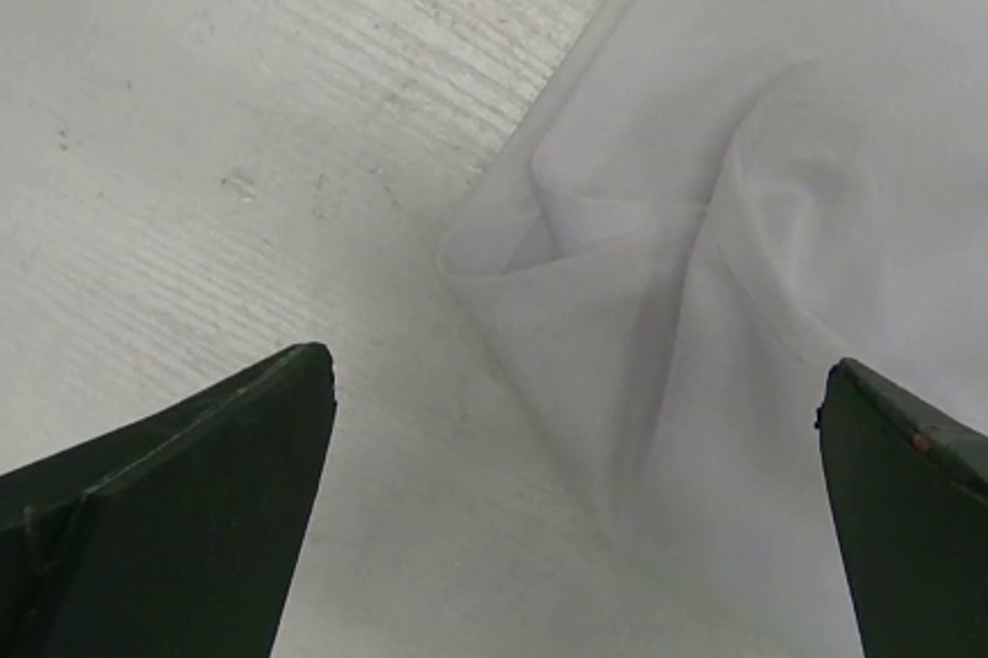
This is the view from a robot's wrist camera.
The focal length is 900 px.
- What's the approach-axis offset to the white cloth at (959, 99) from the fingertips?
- 10.9 cm
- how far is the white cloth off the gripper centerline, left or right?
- right: 10.0 cm
